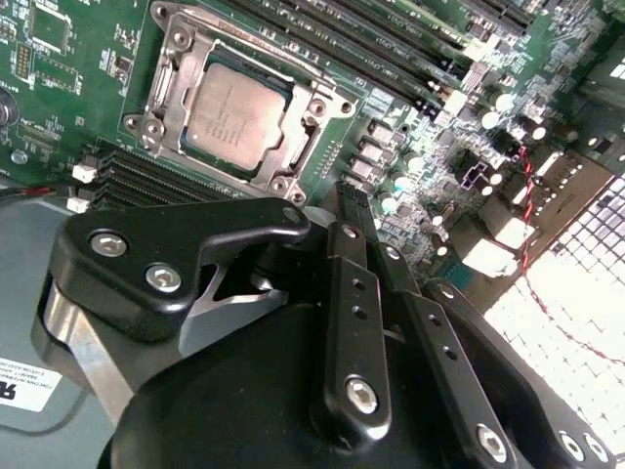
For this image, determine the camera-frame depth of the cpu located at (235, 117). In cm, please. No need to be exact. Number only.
19
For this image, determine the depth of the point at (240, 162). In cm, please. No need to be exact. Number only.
20
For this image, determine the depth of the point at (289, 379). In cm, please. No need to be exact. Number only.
7
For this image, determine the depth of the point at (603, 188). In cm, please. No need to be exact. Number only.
17
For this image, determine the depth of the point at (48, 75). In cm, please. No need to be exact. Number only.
19
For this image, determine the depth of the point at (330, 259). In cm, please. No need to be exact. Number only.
10
